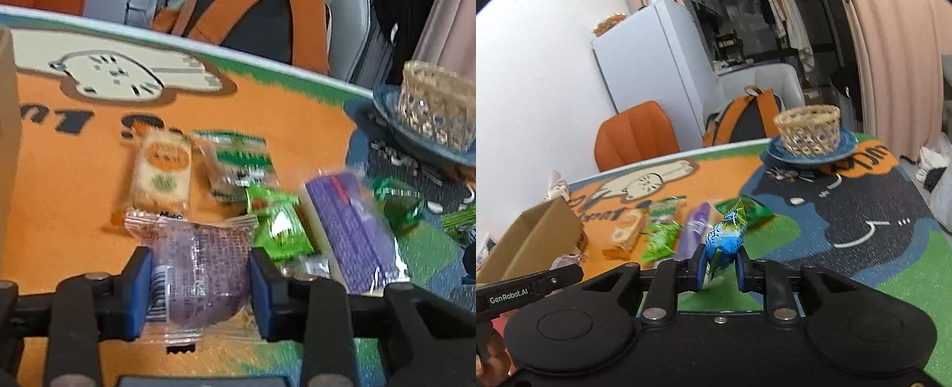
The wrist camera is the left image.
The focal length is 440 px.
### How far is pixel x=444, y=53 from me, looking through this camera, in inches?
60.4 inches

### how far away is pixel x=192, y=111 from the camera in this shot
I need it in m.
0.412 metres

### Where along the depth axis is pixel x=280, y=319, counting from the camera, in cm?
10.5 centimetres

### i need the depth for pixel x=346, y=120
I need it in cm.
48.5 centimetres

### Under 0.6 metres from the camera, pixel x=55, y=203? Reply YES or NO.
YES

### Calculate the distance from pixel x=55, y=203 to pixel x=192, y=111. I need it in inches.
7.1 inches

